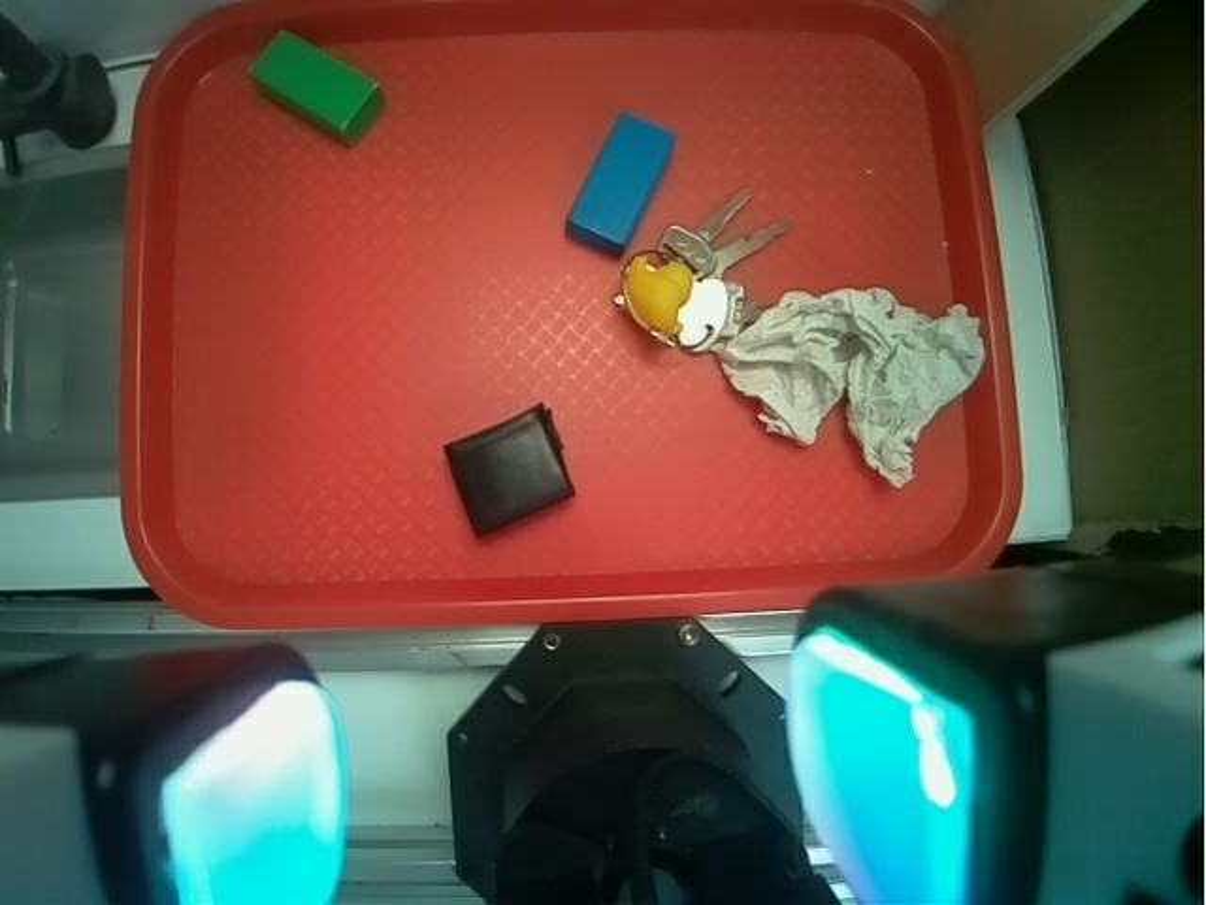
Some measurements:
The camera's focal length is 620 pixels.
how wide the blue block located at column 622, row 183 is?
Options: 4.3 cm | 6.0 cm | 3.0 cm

3.0 cm

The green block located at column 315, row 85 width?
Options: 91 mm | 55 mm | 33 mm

33 mm

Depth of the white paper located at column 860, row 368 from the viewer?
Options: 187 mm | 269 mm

269 mm

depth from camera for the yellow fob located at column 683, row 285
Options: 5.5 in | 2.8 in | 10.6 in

10.6 in

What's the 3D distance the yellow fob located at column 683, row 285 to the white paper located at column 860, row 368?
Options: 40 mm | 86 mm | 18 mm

86 mm

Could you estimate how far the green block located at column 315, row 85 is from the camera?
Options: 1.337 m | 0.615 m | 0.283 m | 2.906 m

0.283 m

